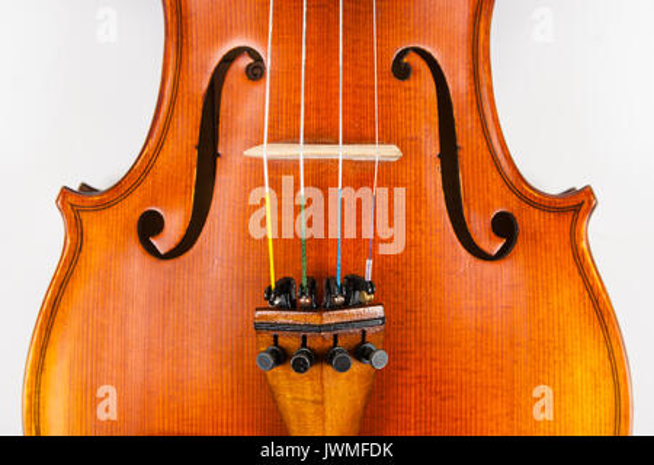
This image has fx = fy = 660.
Prompt: 0.09 m: is the violin bridge farther than that from the camera? True or false?
Response: True.

Prompt: The f-hole near (452, 162) — depth?
Response: 0.205 m.

Prompt: How far does the camera sit from the point at (326, 265)?
Response: 0.193 m.

Prompt: In this picture, how far from the camera is the point at (442, 3)?
Response: 0.211 m.

Prompt: Which would the camera see as farther away: the point at (608, 234) or the point at (510, 371)?
Response: The point at (608, 234).

